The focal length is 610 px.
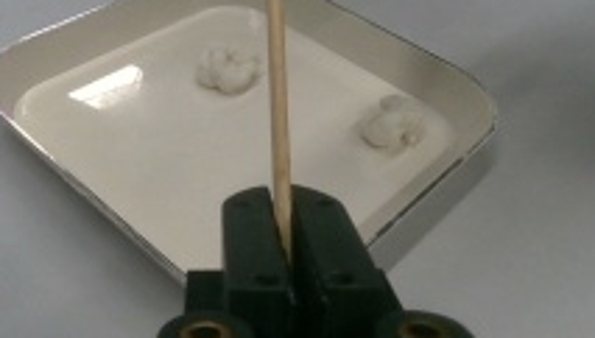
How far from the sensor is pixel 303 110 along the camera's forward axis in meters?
0.246

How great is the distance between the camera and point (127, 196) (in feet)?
0.649

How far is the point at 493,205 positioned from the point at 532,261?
0.083 feet

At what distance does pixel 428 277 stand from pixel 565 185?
7.8 centimetres

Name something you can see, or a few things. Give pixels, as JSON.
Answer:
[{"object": "thin wooden skewer", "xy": [272, 37]}]

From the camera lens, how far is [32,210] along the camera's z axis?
0.188 meters

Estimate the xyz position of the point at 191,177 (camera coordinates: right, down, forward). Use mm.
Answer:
(-37, 3, 209)

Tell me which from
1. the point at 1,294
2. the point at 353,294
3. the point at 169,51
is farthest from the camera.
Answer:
the point at 169,51

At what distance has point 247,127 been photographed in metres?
0.233

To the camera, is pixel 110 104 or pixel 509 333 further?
pixel 110 104

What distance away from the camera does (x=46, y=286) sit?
0.169 meters

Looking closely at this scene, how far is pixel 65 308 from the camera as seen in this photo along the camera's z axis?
165mm

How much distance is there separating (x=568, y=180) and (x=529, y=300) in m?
0.066

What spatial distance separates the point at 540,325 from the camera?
19.3 cm

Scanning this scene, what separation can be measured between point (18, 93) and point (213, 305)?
175mm

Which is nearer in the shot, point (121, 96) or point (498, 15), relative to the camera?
point (121, 96)

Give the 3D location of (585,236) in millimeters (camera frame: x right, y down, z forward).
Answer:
(98, 24, 224)

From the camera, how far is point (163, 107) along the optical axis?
233 millimetres
